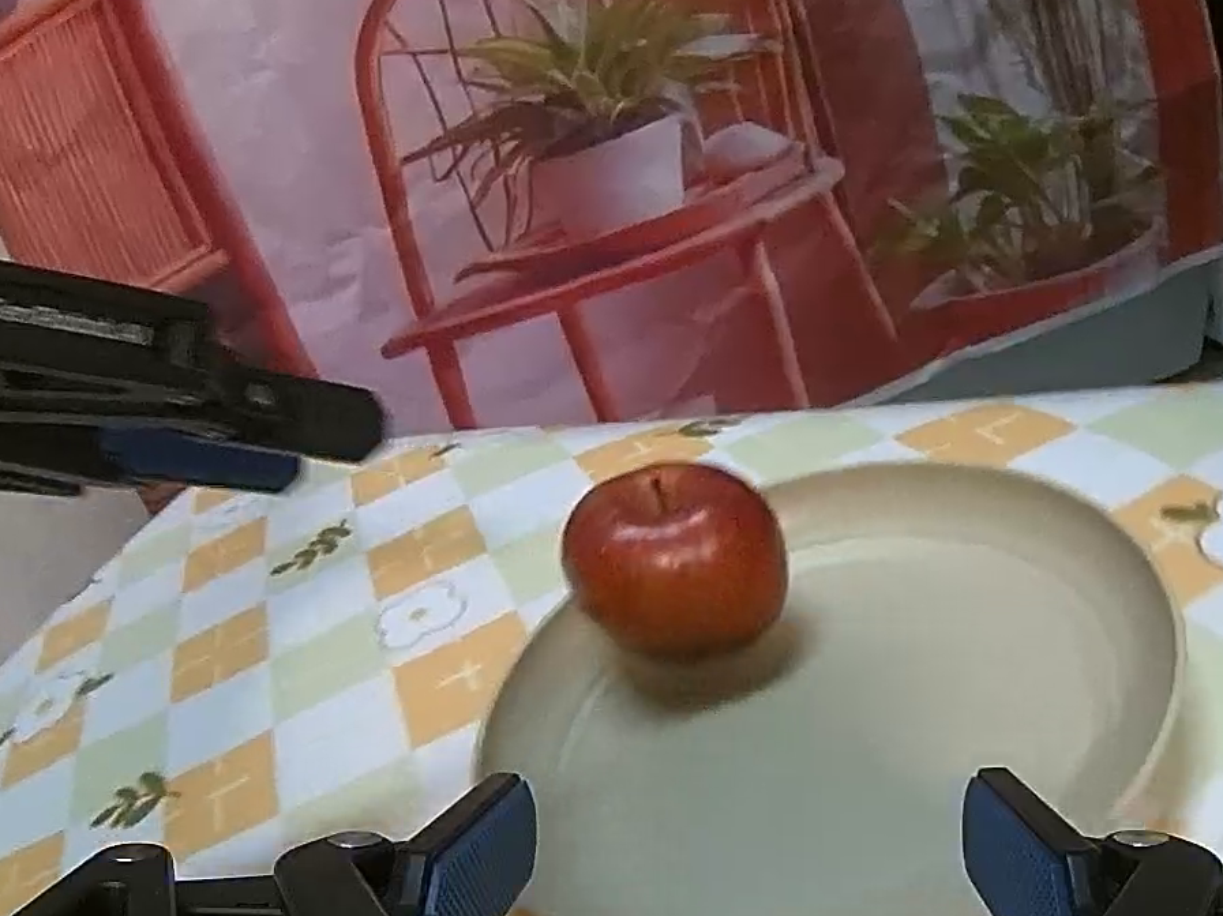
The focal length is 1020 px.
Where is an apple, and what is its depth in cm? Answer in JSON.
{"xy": [671, 554], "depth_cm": 28.7}
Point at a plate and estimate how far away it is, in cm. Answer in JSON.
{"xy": [754, 819], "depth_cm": 26.1}
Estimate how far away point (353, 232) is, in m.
0.798
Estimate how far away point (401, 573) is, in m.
0.434
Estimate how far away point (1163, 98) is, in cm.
100.6
